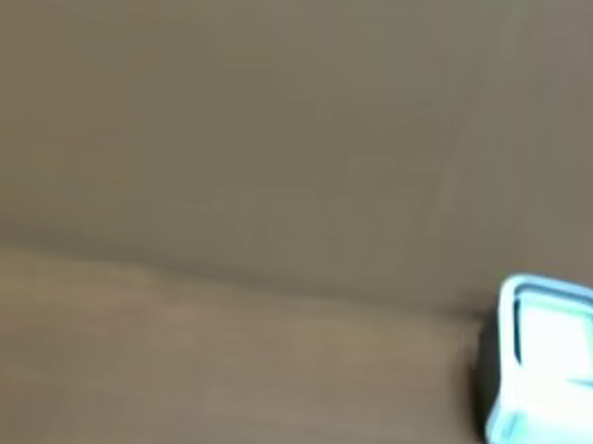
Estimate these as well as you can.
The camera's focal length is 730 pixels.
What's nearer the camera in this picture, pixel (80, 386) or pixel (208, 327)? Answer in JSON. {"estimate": "pixel (80, 386)"}
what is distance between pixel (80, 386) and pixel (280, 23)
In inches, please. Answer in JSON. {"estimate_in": 12.9}
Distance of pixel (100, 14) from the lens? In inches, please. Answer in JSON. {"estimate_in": 22.8}
